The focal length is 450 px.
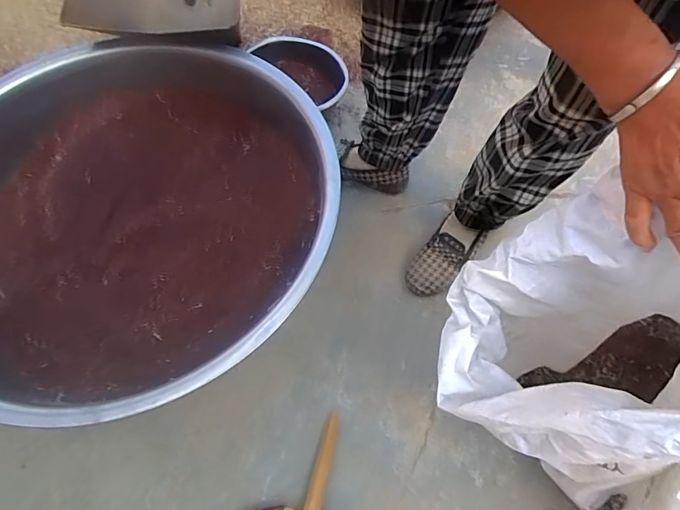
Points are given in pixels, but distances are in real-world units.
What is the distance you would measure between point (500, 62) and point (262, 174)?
0.71 m

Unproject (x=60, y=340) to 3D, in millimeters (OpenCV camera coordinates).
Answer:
(-458, 141, 735)

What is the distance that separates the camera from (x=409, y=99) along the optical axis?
0.71m

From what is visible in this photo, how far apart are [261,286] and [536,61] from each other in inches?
36.36

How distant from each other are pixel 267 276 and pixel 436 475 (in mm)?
420

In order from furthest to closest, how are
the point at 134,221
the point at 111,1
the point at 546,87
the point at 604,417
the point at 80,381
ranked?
the point at 111,1
the point at 134,221
the point at 80,381
the point at 546,87
the point at 604,417

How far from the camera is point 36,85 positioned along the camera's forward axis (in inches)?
32.27

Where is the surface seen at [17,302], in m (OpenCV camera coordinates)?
(-0.542, 0.079, 0.752)

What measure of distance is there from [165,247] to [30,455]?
0.38 metres

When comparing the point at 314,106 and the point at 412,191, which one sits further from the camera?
the point at 412,191

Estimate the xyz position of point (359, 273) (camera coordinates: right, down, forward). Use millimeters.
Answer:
(37, 36, 863)

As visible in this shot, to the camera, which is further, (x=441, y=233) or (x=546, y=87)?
(x=441, y=233)

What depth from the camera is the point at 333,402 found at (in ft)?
2.47

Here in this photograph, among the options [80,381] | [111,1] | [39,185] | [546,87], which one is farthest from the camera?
[111,1]

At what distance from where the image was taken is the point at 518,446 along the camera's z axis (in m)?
0.46

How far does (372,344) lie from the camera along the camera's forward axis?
0.81m

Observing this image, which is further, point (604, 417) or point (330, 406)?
point (330, 406)

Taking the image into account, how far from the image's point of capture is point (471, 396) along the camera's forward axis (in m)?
0.48

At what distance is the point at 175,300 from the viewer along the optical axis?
0.71 m

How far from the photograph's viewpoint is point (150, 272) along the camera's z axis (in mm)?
727

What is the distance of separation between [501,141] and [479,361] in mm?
318

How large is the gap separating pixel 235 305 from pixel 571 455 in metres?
0.51

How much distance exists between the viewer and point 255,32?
118.9 centimetres
